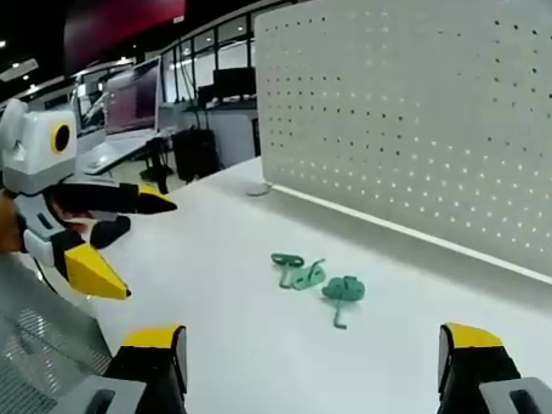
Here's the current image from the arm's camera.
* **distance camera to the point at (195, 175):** 267.0 centimeters
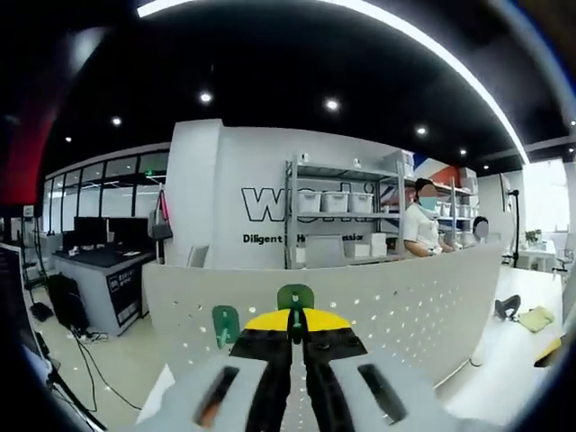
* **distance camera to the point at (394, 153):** 249.6 centimeters
